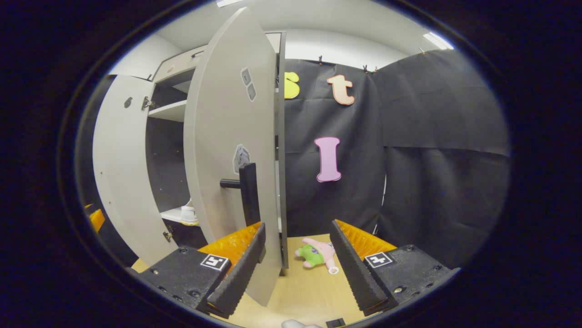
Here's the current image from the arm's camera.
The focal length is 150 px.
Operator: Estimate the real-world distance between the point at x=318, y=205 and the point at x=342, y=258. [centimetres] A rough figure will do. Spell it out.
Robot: Ninety-one centimetres.
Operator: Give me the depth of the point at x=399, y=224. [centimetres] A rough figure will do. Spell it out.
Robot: Seventy-six centimetres.
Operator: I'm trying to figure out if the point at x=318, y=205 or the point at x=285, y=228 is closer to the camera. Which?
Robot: The point at x=285, y=228.
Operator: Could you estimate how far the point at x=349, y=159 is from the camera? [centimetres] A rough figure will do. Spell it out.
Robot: Ninety-three centimetres.
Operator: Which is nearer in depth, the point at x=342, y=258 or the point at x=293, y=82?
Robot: The point at x=342, y=258.
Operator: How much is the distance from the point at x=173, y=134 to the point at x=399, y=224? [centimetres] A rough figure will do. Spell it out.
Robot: One hundred fifty centimetres.
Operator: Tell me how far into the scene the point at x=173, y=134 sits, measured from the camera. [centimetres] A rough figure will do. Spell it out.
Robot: Fifty centimetres.
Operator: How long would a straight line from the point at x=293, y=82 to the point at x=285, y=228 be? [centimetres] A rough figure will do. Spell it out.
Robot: Ninety-nine centimetres.
